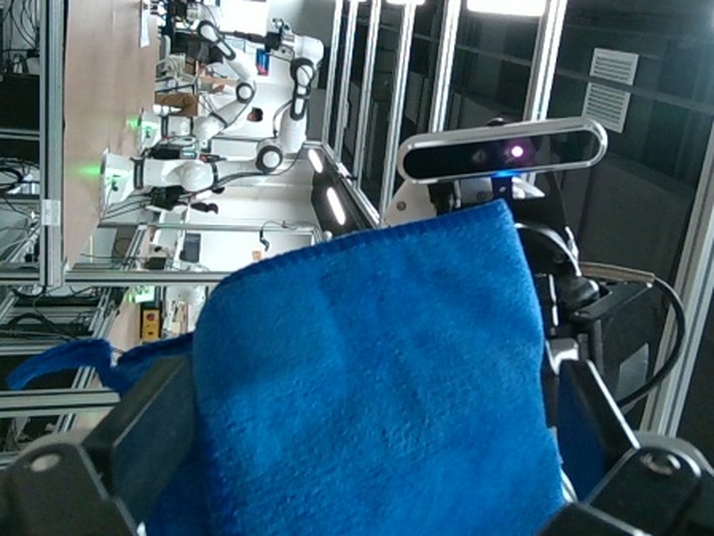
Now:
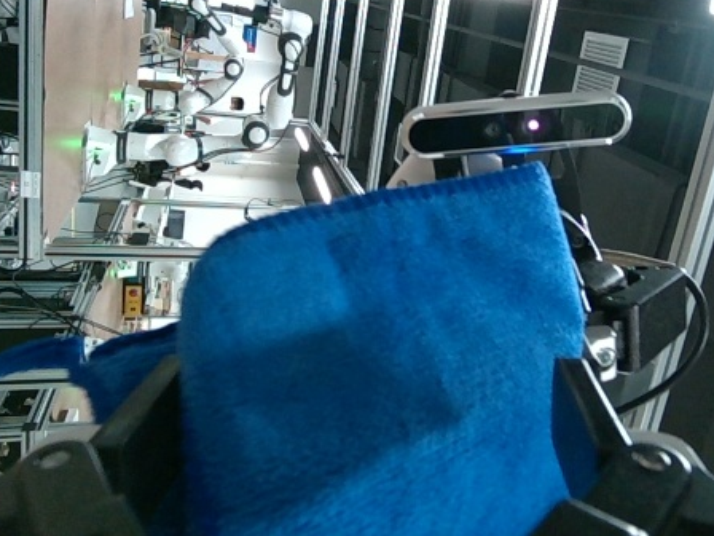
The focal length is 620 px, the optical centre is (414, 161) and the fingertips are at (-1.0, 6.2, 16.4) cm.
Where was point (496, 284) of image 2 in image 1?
[463, 308]
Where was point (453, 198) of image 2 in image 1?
[424, 236]
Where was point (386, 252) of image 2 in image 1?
[367, 286]
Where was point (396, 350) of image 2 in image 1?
[377, 368]
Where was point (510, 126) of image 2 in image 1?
[496, 153]
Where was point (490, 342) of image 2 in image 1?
[459, 358]
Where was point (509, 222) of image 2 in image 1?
[473, 255]
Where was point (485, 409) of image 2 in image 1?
[454, 416]
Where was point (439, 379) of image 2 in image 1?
[415, 392]
